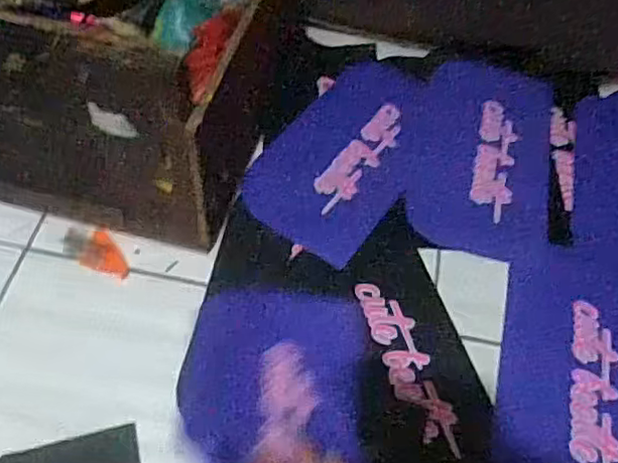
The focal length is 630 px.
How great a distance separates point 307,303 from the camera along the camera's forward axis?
60.2 centimetres

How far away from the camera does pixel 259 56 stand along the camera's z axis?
763mm

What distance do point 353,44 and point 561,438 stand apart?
1.698 ft

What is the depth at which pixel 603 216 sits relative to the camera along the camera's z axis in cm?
67.5

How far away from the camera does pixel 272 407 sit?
52.3 centimetres

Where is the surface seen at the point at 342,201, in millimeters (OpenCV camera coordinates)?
(35, -32, 676)

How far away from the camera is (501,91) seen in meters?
0.780

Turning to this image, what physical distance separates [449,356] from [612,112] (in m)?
0.390

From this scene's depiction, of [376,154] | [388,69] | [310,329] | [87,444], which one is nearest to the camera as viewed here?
[87,444]

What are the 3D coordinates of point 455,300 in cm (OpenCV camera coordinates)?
(14.4, 6.8, 62.4)

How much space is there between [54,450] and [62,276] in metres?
0.164

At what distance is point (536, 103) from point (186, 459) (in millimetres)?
575

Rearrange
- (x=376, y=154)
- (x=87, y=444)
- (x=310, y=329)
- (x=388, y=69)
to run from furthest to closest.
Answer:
1. (x=388, y=69)
2. (x=376, y=154)
3. (x=310, y=329)
4. (x=87, y=444)

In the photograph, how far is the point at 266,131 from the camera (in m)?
0.723

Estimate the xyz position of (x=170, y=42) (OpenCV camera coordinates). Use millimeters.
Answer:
(-153, -209, 703)

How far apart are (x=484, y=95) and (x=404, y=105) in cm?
10.2

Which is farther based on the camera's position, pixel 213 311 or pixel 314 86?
pixel 314 86

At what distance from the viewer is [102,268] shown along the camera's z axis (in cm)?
61.3

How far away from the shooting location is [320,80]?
77.6 cm

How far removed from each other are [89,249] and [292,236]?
0.658ft

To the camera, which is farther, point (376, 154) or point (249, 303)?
point (376, 154)

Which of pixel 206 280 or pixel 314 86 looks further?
pixel 314 86

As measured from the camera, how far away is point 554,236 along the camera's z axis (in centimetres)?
68.0
